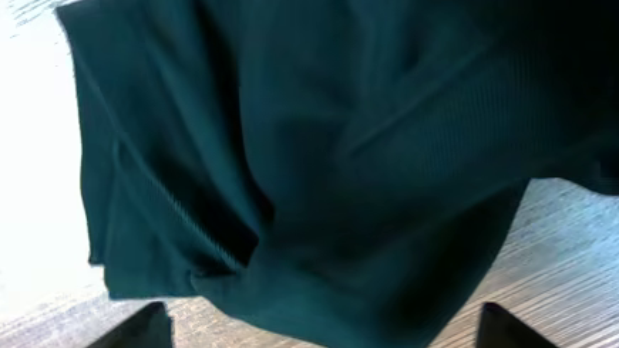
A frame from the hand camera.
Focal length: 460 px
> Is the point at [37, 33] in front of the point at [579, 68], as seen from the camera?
no
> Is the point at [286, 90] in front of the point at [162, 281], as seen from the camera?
yes
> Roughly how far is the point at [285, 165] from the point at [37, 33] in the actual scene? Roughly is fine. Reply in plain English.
Taking depth into account, the point at [285, 165] and the point at [37, 33] are 10 centimeters apart.
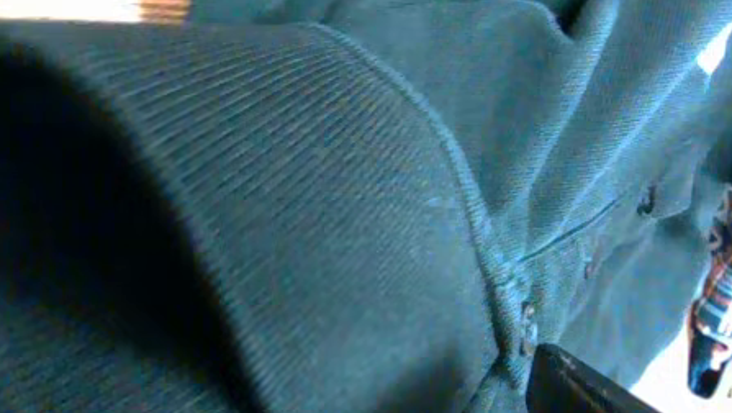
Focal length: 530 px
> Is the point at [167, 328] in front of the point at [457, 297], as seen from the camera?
yes
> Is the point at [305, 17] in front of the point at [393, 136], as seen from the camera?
no
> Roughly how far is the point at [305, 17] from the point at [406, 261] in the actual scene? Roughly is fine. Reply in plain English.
Taking depth into account, the point at [305, 17] and the point at [406, 261] are 6 centimeters apart.
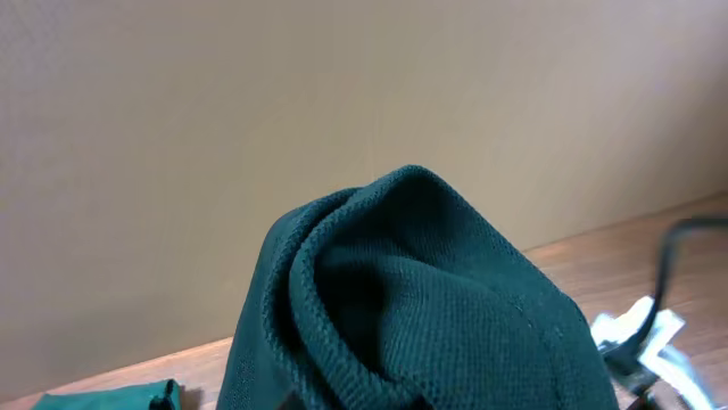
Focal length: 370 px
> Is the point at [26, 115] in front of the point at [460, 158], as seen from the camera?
yes
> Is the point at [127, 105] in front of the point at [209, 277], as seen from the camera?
yes
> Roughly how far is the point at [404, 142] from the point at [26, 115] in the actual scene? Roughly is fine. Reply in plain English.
Taking depth into account, the point at [404, 142] and the point at [26, 115] are 39 centimeters apart.
